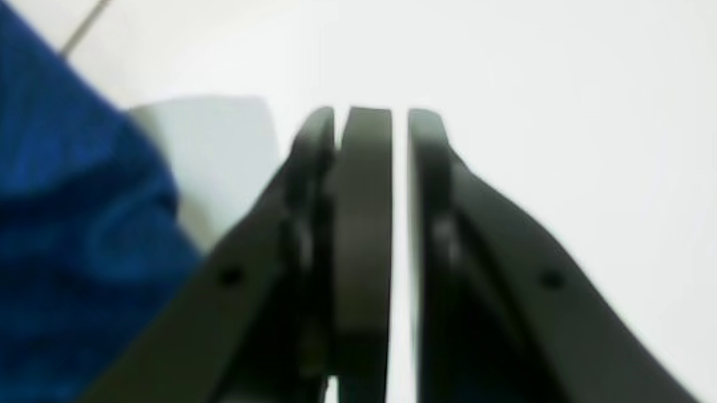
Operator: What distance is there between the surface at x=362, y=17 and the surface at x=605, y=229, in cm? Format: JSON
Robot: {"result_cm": 10.5}
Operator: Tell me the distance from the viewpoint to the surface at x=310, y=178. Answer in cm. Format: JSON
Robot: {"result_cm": 10.1}
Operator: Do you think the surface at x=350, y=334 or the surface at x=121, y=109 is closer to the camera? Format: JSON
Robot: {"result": "surface at x=350, y=334"}
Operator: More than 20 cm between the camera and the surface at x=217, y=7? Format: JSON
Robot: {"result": false}
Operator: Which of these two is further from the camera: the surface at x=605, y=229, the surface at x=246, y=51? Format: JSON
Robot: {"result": "surface at x=605, y=229"}
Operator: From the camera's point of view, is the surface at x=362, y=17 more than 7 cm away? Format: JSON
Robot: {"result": true}
